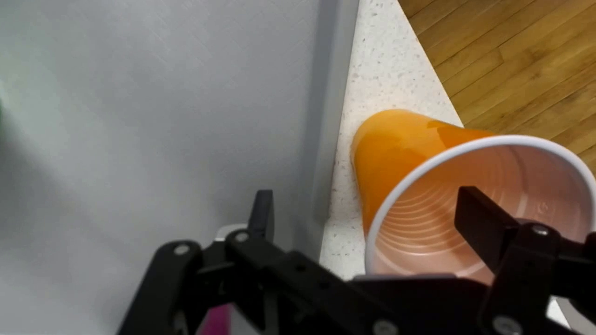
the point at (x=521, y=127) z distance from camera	1.249 metres.
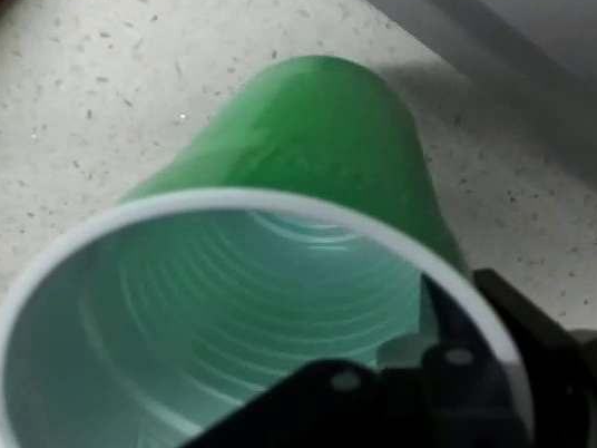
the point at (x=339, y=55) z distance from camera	0.273 metres.
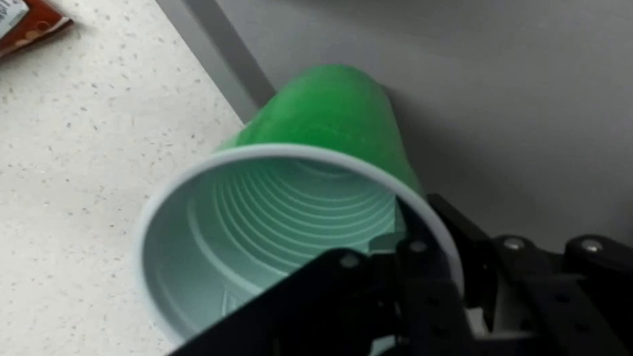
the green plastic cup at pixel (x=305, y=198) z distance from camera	0.216 metres.
